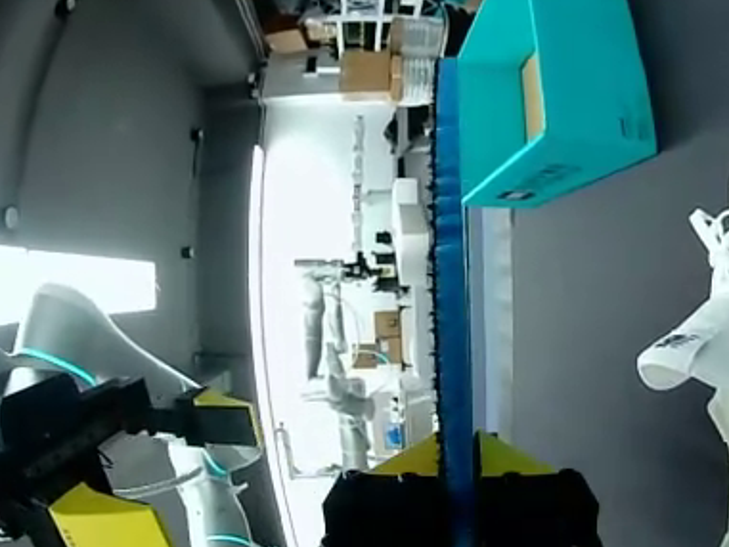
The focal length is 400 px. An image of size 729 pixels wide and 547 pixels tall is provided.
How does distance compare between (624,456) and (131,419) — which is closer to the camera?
(131,419)

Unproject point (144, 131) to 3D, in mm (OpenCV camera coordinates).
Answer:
(-2315, -1403, 3472)

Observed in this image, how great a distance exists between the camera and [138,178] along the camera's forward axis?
350.0 centimetres

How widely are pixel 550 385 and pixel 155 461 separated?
400.6 cm

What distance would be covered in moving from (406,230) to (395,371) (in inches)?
106.60

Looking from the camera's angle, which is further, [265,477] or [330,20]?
[265,477]

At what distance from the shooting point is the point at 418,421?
4.040 m

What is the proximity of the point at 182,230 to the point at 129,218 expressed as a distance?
1099mm

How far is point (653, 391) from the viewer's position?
0.338m

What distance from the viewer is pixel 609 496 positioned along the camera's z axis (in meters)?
0.405

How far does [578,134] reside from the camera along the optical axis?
1.062 ft

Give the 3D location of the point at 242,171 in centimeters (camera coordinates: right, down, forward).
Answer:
(-158.6, -126.2, 480.9)

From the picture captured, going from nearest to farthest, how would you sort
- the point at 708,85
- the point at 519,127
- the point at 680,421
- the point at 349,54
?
the point at 708,85 < the point at 680,421 < the point at 519,127 < the point at 349,54

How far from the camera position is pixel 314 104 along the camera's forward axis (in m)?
4.764

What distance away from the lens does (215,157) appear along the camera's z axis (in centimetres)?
478.8

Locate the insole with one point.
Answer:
[456,295]

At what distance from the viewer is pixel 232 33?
3.757m

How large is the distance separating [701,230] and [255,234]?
16.110 feet
